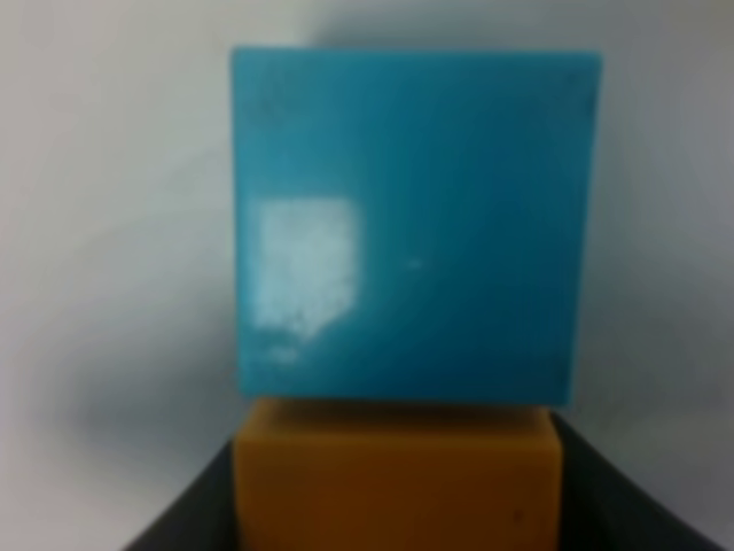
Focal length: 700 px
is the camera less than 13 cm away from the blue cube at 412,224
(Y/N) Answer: Y
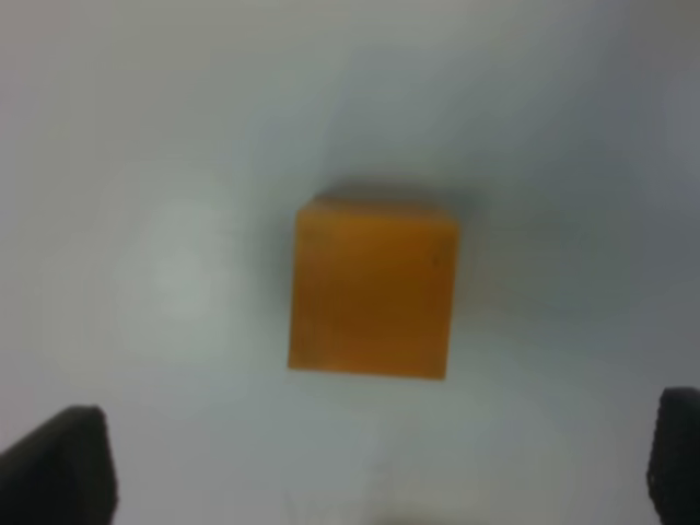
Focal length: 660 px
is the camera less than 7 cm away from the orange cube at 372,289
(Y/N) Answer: N
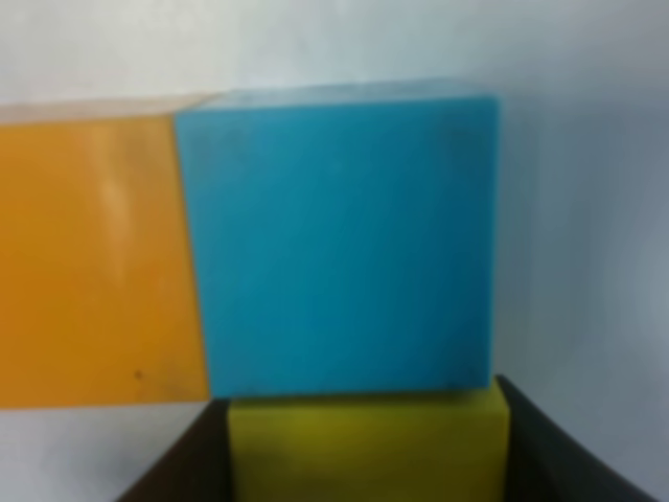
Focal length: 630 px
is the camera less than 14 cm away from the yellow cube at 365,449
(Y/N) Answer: Y
